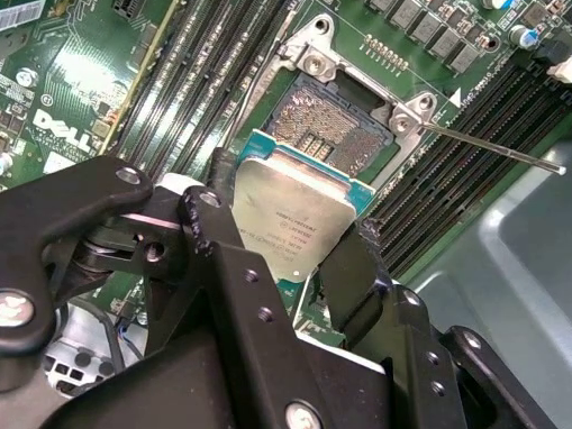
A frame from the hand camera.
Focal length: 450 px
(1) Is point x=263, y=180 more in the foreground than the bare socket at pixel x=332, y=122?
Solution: yes
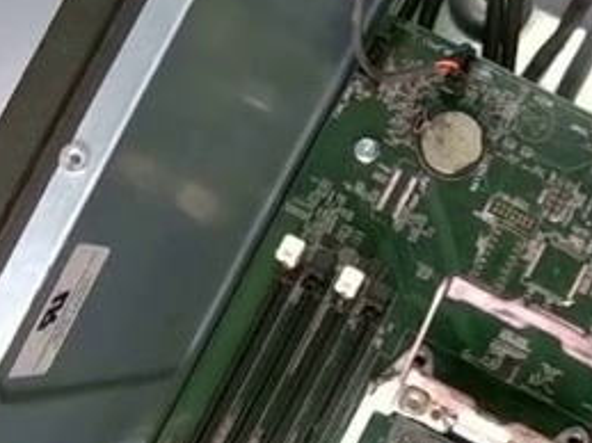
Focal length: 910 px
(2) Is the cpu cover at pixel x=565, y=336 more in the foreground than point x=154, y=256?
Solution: no
